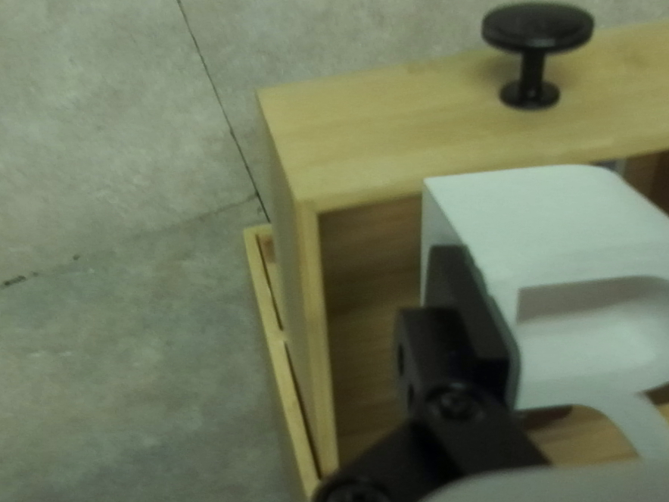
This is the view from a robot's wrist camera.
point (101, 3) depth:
31.7 centimeters
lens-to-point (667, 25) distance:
28.2 centimeters
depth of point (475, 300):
13.7 centimeters
